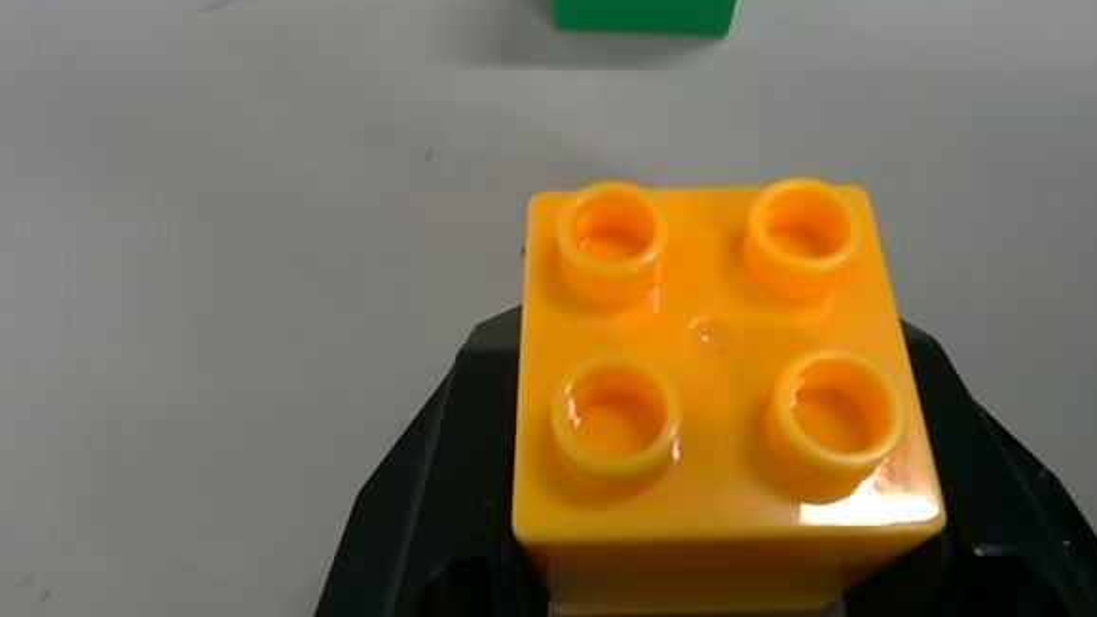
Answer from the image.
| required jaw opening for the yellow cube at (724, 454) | 3.5 cm. |
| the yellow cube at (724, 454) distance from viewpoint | 6.2 cm. |
